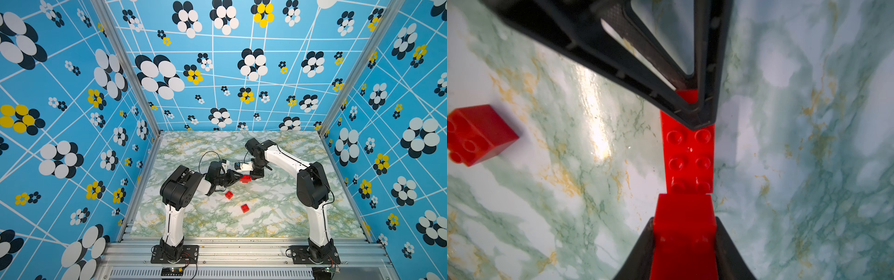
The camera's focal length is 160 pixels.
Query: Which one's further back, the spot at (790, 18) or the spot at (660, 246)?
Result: The spot at (790, 18).
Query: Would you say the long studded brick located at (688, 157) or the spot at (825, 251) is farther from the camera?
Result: The spot at (825, 251).
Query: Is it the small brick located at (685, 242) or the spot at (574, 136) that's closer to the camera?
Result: The small brick located at (685, 242).
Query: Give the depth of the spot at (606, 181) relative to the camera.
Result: Around 0.146 m.
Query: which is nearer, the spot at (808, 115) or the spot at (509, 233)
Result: The spot at (808, 115).
